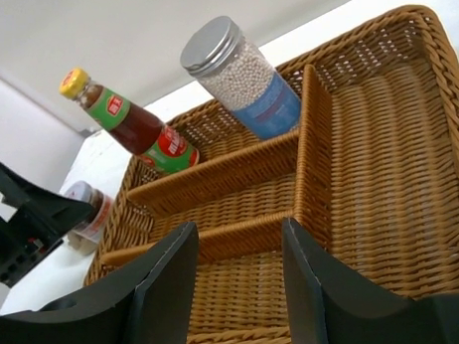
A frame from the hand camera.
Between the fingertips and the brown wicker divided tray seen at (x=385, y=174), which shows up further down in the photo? the fingertips
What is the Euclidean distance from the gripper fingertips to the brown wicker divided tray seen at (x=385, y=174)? 21.7 cm
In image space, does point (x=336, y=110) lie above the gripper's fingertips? yes
